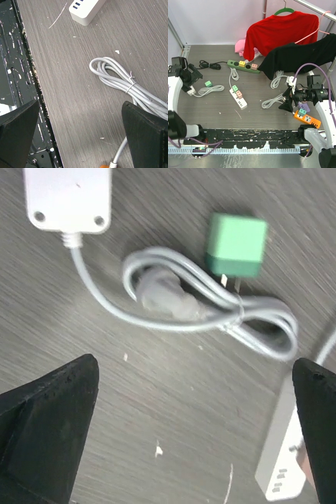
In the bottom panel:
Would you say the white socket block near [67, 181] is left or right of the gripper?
For the white socket block near [67, 181], it's left.
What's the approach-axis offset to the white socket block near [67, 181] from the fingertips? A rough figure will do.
The white socket block near [67, 181] is 11 cm ahead.
